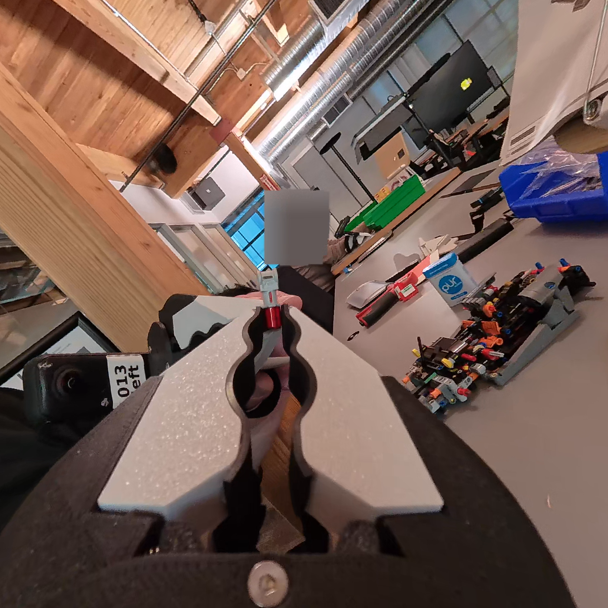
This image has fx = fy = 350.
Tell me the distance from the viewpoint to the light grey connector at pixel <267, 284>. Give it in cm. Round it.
Approx. 14 cm
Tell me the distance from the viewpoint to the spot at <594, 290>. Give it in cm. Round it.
Approx. 38 cm
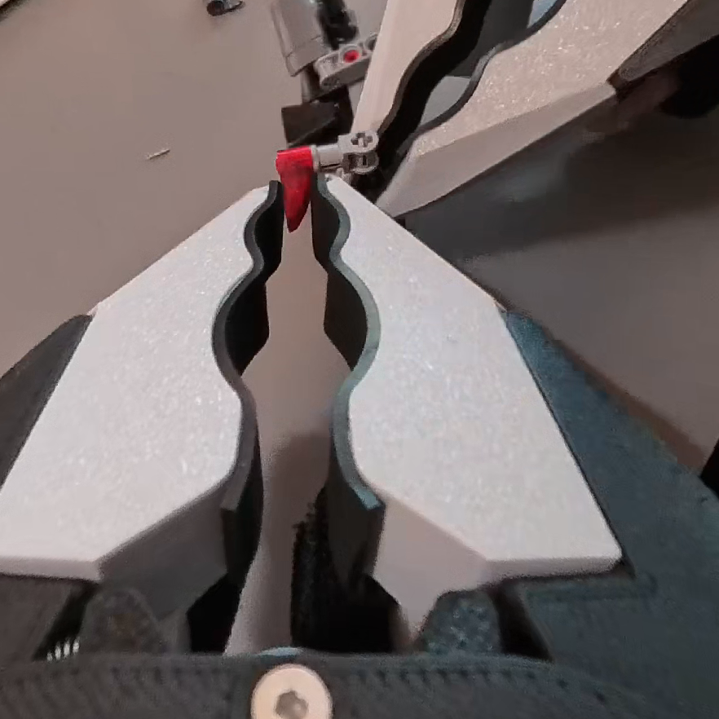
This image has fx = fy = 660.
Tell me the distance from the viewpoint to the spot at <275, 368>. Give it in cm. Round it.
Approx. 19 cm
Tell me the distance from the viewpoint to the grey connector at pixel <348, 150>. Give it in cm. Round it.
Approx. 15 cm
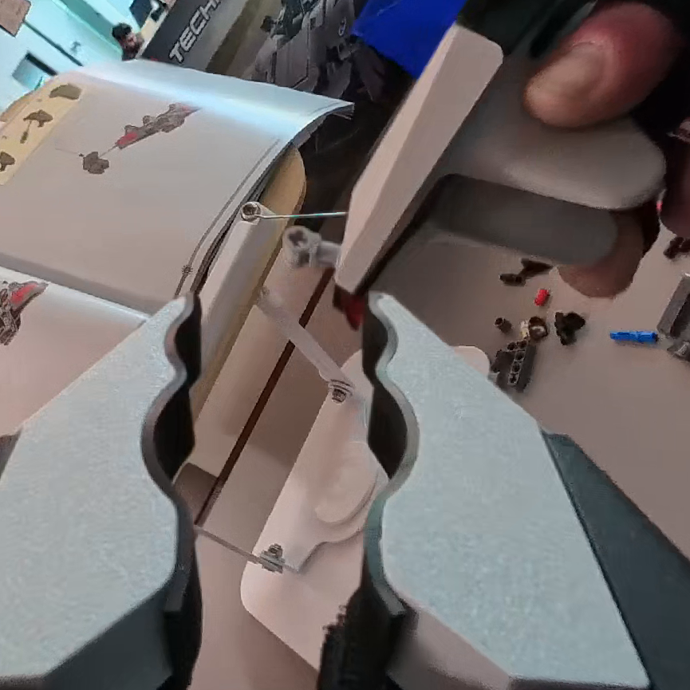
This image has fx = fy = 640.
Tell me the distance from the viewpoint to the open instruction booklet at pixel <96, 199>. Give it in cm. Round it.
Approx. 37 cm
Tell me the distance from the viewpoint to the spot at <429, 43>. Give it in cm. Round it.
Approx. 66 cm
